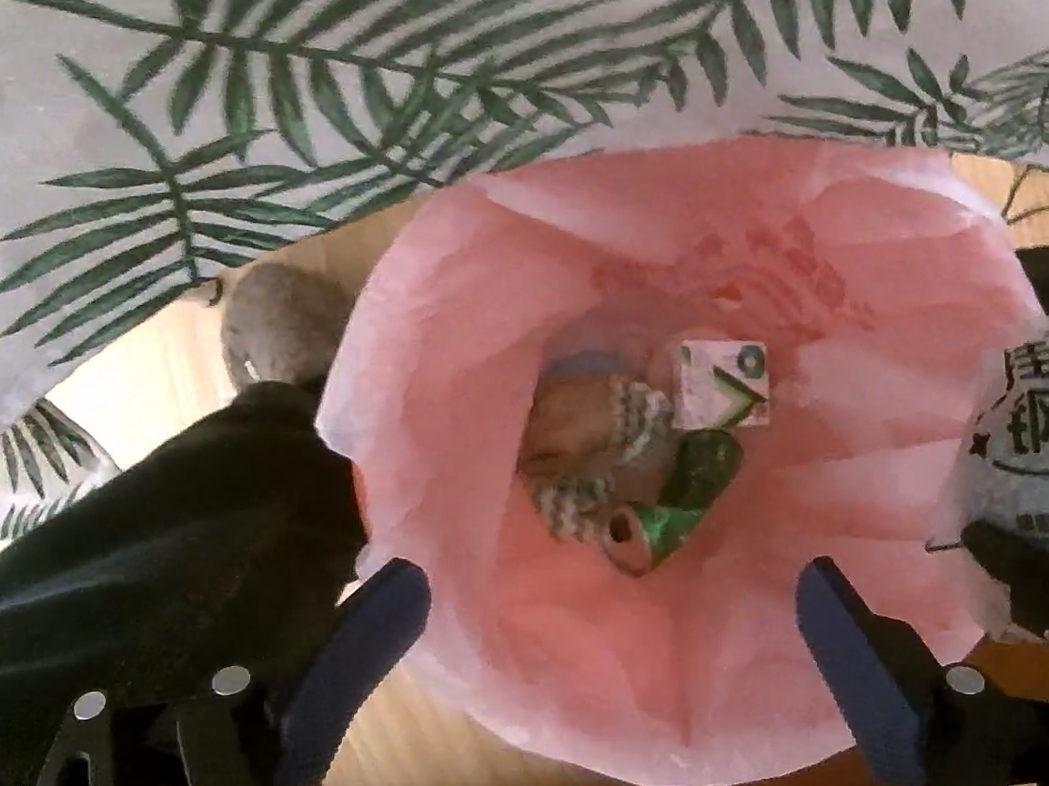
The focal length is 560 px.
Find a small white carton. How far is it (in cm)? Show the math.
Pixel: (723, 395)
Endpoints: (719, 339), (723, 429)
Size in pixels = sqrt((723 - 719)^2 + (429 - 339)^2) = 90 px
Actual size: about 6.6 cm
Distance = focal length * actual size / size in pixels = 560 * 6.6 / 90 = 41.1 cm
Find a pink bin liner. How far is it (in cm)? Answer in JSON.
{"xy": [783, 649], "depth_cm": 26.7}
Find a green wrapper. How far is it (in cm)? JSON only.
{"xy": [694, 495], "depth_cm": 41.2}
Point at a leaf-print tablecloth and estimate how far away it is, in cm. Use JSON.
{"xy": [512, 11], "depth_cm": 7.2}
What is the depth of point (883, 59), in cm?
10.3
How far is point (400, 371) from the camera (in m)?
0.185
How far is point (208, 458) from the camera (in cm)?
22.5
